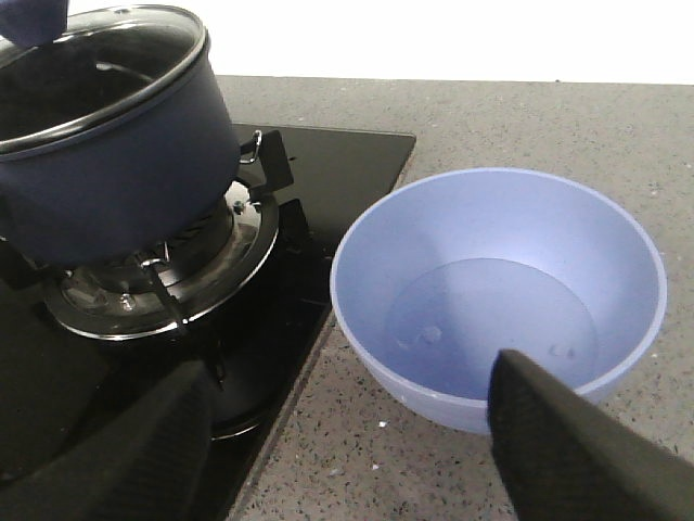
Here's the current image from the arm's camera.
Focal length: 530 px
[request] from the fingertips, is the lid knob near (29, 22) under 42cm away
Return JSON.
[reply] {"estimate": true}
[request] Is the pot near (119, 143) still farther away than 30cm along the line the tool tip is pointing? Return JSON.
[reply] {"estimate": false}
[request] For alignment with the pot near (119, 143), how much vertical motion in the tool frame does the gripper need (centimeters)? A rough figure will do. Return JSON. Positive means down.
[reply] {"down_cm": -3}
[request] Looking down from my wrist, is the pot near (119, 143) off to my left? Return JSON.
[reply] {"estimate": true}
